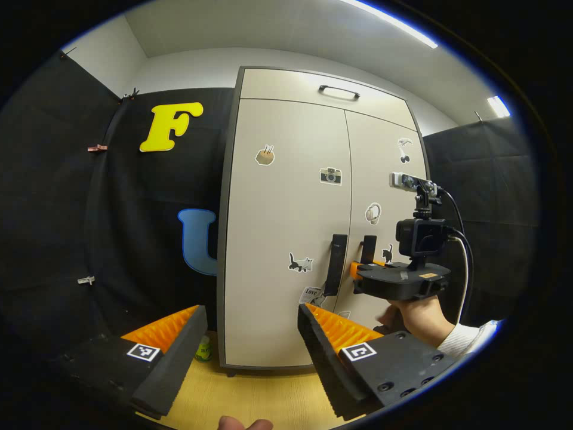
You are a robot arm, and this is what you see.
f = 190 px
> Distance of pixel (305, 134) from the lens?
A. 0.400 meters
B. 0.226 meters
A.
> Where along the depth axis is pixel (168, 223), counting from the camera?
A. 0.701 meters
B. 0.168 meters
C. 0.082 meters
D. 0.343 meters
A.
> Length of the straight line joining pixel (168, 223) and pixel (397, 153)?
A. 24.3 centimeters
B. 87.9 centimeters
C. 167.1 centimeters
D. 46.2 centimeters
B.
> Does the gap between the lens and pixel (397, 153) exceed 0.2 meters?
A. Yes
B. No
A.
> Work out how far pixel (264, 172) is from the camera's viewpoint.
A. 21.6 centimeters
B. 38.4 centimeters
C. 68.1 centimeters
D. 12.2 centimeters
B.
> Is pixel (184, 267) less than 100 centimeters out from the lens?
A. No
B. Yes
B.
